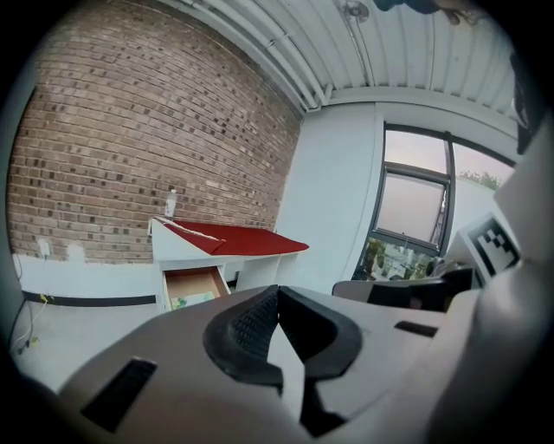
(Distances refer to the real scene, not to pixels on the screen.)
From pixel (341,140) to pixel (271,260) it is 161.2 centimetres.
Of pixel (271,260) and pixel (241,242), the one nearer the lens is pixel (241,242).
The camera sees pixel (234,153) at a depth of 110.9 centimetres.
